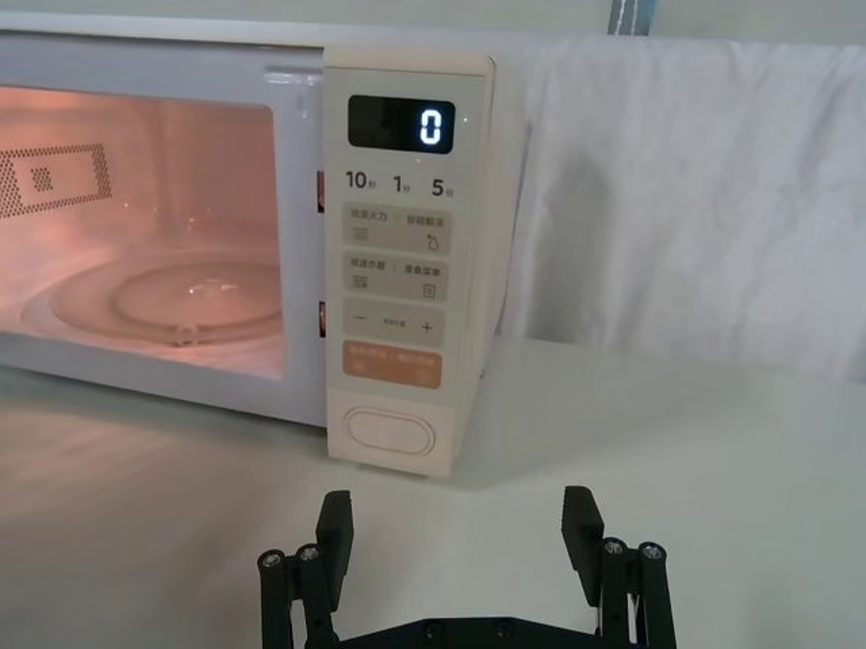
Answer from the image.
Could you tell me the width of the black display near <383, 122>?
2.3 cm
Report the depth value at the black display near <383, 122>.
25.5 cm
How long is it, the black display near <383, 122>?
5.1 cm
